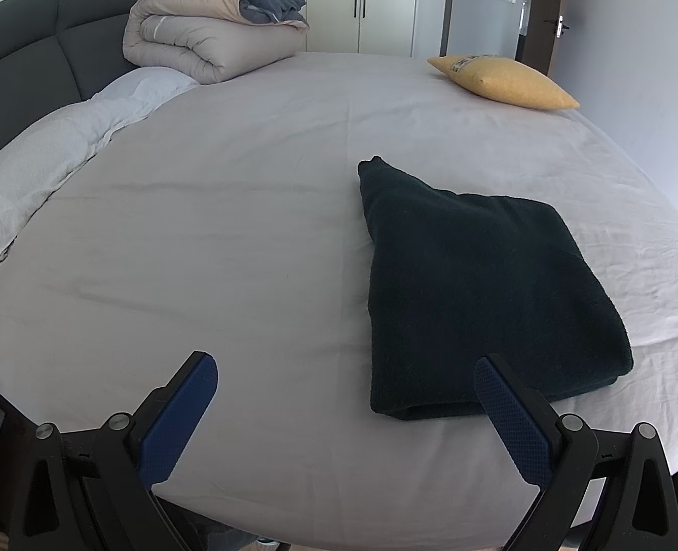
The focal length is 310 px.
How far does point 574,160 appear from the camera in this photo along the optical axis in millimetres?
530

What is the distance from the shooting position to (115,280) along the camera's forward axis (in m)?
0.293

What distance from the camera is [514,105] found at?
774 millimetres

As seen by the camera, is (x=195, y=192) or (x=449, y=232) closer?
(x=449, y=232)

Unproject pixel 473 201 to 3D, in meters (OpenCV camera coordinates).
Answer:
(0.155, -0.084, 0.333)

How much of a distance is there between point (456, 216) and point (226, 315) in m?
0.236

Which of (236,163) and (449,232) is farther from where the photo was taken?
(236,163)

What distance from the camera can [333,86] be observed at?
0.793 m

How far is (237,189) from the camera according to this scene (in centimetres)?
40.9

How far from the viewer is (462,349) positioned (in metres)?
0.202

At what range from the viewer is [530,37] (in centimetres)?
181.4

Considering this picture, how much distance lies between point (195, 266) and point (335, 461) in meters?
0.235

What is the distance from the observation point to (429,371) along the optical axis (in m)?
0.192

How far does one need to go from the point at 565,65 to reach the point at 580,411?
2960 mm

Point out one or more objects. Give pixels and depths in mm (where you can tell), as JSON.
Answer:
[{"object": "white pillow", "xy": [51, 182]}, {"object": "folded dark green towel", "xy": [482, 289], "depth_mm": 233}]

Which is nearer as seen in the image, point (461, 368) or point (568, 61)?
point (461, 368)

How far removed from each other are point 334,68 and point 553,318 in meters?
1.157

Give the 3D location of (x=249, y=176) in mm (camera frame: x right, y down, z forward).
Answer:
(-132, -144, 433)
